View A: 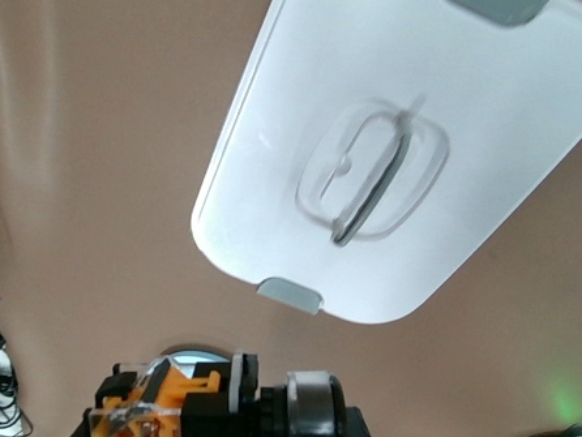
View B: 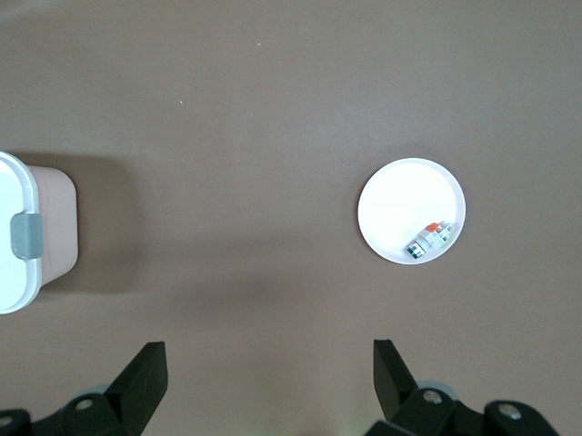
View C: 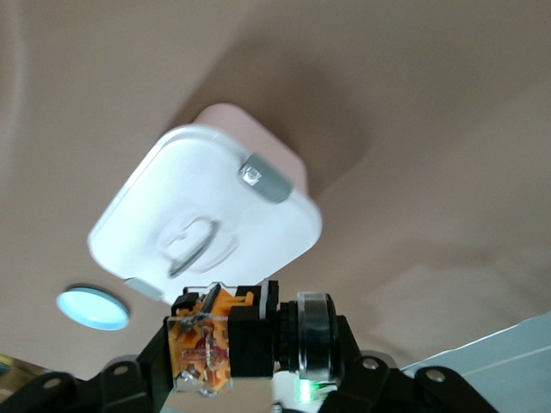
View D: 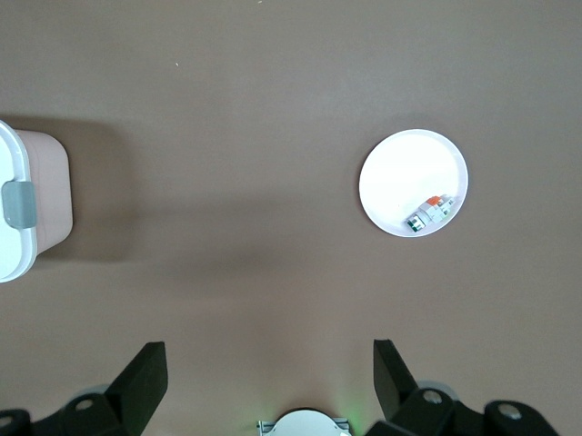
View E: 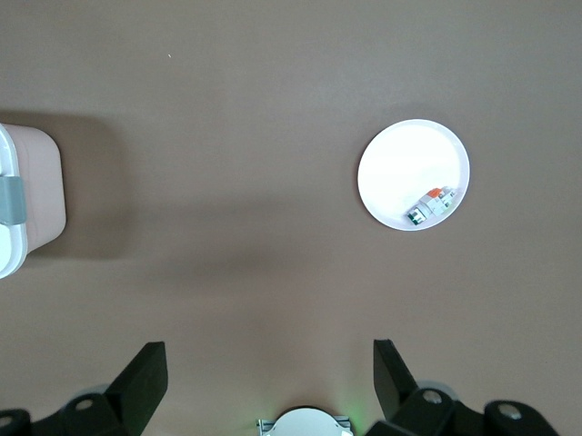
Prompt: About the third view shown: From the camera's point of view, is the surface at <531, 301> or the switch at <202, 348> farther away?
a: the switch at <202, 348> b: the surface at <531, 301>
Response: b

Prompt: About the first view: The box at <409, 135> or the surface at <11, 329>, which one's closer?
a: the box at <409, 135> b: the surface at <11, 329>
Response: a

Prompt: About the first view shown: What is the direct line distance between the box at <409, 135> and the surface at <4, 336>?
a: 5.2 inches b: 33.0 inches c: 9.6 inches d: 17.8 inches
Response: b

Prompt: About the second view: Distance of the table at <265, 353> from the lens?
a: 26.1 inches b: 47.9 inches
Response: a

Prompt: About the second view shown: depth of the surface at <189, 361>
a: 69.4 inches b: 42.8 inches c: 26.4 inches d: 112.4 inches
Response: c

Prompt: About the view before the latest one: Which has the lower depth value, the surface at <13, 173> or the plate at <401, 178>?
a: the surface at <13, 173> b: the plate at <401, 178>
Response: a

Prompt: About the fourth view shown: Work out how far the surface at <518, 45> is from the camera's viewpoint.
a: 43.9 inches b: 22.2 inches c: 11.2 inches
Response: b

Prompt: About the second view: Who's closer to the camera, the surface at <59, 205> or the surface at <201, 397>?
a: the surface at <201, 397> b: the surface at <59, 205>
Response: b

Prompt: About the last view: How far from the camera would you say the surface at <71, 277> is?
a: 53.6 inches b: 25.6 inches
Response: b

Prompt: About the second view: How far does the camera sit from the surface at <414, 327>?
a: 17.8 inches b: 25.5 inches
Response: b

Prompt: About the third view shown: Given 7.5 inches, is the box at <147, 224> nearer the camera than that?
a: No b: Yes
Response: a

